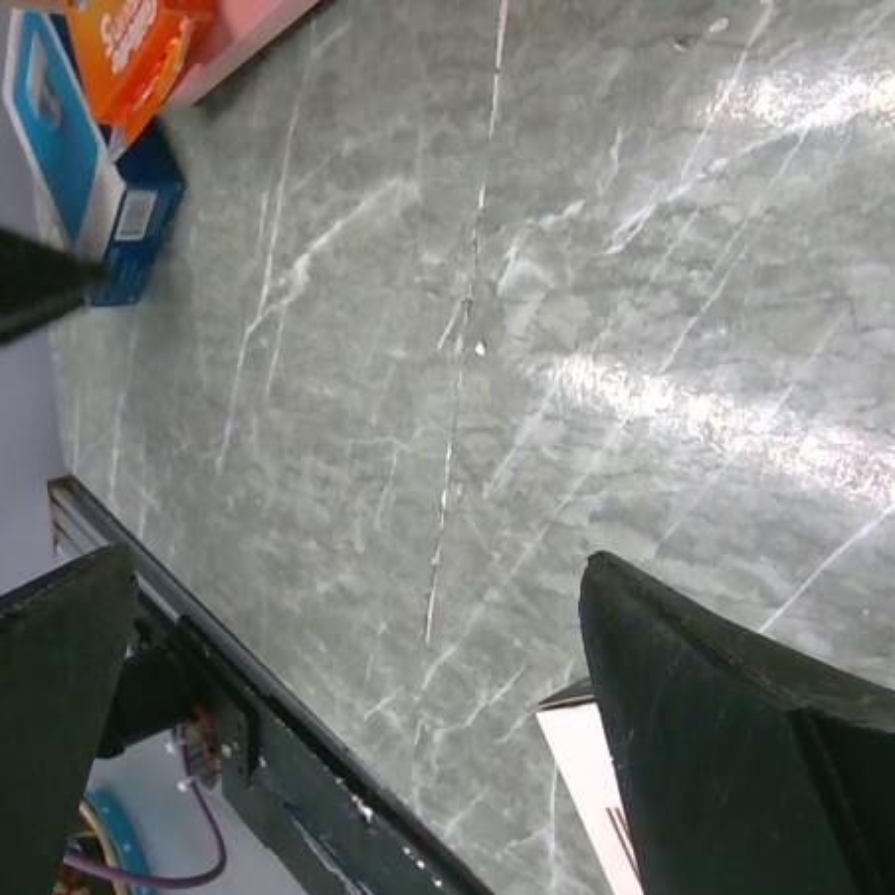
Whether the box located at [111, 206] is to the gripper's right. No
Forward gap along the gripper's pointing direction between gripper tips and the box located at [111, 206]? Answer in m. 0.327 m
